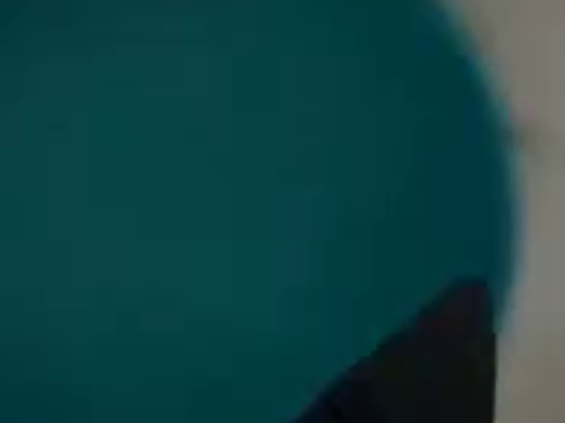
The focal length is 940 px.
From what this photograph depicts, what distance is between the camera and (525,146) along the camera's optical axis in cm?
24.1

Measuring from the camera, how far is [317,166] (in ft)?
0.734

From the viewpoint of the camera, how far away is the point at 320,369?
0.720 ft

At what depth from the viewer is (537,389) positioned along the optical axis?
0.263 meters

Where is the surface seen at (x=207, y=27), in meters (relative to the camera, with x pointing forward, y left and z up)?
(0.219, 0.016, 0.041)

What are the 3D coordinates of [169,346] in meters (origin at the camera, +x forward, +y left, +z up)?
(0.228, 0.024, -0.030)

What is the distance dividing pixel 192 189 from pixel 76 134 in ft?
0.091

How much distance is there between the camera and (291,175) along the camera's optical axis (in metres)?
0.226

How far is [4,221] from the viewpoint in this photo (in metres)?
0.226

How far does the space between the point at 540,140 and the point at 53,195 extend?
0.118 meters

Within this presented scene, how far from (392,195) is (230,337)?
0.165 ft

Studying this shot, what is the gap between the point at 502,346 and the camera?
0.259 meters

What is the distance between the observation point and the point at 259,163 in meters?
0.228

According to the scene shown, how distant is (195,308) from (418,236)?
5.6 centimetres

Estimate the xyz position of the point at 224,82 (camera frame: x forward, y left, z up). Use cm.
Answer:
(22.3, 1.2, 2.9)

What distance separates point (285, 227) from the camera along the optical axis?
22.8 cm

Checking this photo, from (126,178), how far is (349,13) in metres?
0.065

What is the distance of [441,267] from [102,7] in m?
0.093
